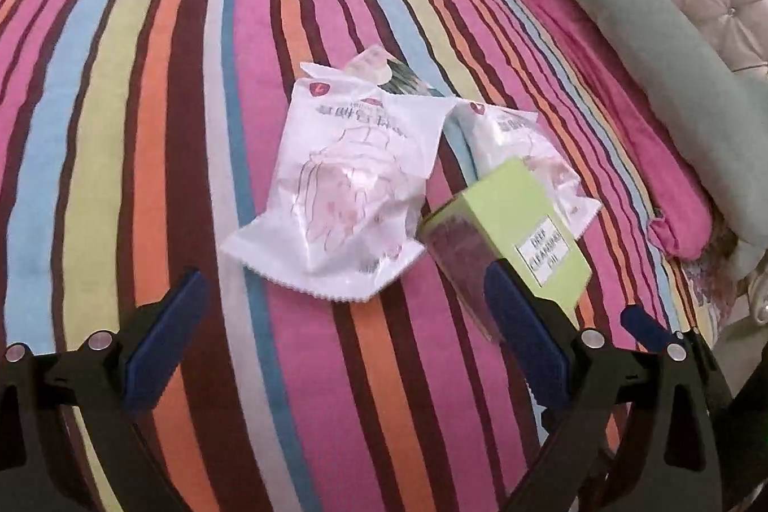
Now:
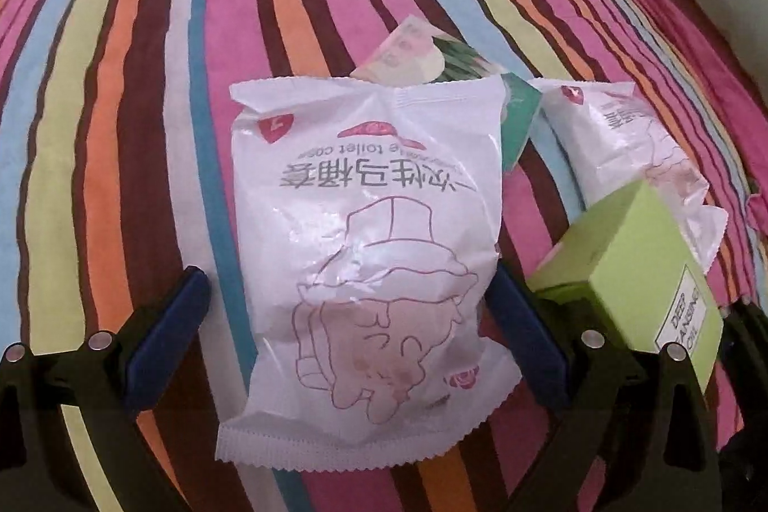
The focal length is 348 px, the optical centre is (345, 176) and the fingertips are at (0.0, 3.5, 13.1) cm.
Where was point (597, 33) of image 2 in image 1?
[520, 79]
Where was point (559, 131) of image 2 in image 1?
[466, 132]
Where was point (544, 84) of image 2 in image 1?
[459, 100]
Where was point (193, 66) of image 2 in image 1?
[225, 51]
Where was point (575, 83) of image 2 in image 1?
[483, 103]
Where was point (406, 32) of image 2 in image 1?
[370, 54]
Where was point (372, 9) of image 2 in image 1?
[349, 36]
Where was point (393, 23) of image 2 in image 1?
[361, 48]
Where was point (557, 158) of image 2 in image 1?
[463, 150]
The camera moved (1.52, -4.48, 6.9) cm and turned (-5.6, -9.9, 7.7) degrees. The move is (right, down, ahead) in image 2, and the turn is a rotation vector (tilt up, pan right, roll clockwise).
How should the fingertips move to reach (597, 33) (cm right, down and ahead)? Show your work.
In image 1: (520, 79)
Lens distortion: too large to triangulate
Depth by eye ≈ 21.0 cm
Right of the camera ≈ 20.4 cm
Down from the camera ≈ -11.6 cm
Offset = (right, down, depth) − fingertips = (20.4, -11.6, 21.0) − (0.0, 3.5, 13.1) = (20.4, -15.1, 7.9) cm
Between the fingers? no
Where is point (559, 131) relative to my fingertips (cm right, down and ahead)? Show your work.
In image 1: (466, 132)
Lens distortion: significant, but it mostly cancels in the depth
Corrected for the turn = (466, 132) rotated by (5.6, 9.9, -7.7) degrees = (531, 70)
Parallax in y = 70 − 131 = -61 px
Pixels from centre = 70 − 176 = -106 px
Depth = (focal length × move down − pixels from centre × move ahead) / parallax = (348 × (-4.48) − (-106) × 6.9) / (-61) = (-1559.04 − (-731.4)) / (-61) = -827.64 / (-61) = 13.6 cm
Right of the camera ≈ 9.7 cm
Down from the camera ≈ -2.0 cm
Offset = (right, down, depth) − fingertips = (9.7, -2.0, 13.6) − (0.0, 3.5, 13.1) = (9.7, -5.5, 0.5) cm
Between the fingers? no
